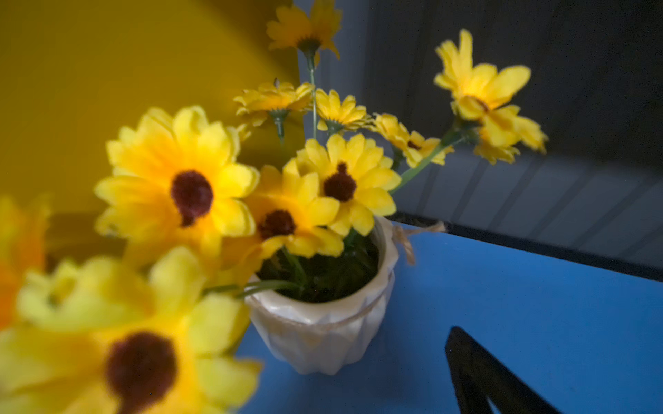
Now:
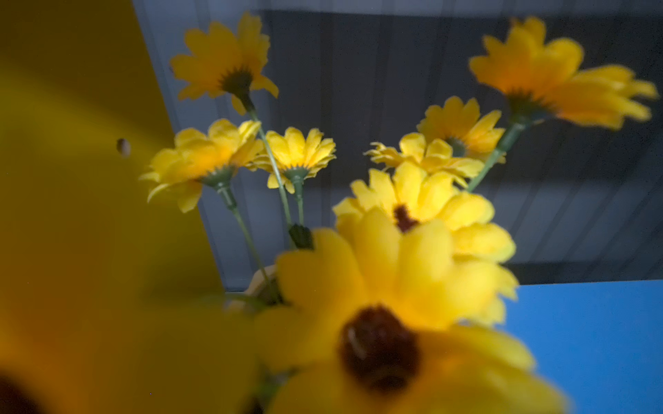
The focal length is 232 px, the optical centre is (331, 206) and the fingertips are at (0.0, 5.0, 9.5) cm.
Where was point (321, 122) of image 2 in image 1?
[406, 94]
